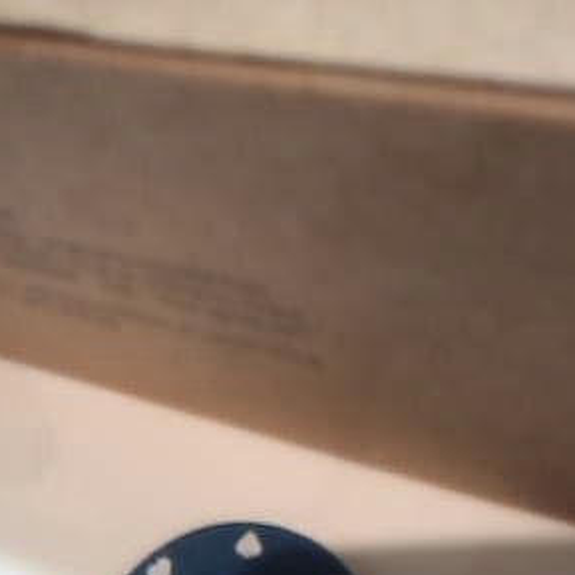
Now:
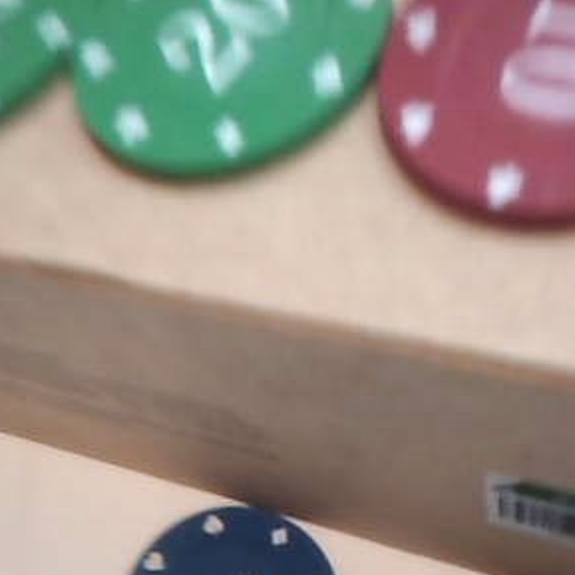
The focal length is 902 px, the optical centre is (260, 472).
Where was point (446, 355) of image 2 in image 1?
out of view
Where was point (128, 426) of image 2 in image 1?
[117, 327]
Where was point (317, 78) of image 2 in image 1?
out of view
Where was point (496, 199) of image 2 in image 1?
out of view
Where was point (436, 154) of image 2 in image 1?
out of view
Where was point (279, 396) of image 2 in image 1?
[333, 247]
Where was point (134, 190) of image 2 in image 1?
out of view
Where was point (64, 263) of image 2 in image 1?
out of view
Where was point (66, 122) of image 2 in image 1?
out of view
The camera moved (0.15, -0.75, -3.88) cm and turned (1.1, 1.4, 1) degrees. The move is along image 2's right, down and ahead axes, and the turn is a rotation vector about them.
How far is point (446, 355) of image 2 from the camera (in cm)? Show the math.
In image 1: out of view, so can't triangulate
Depth ~ 8.9 cm
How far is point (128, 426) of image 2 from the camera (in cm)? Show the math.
In image 1: (117, 327)
Lens distortion: small
With the camera's turn undone = (117, 327) rotated by (-1.1, -1.4, -1) degrees = (92, 347)
Parallax in y = 347 - 426 = -79 px
Pixels from centre = 347 - 472 = -125 px
Depth = (focal length * move down - pixels from centre * move ahead) / parallax = (902 * (-0.75) - (-125) * (-3.88)) / (-79) = (-676.5 - 485) / (-79) = -1161.5 / (-79) = 14.7 cm
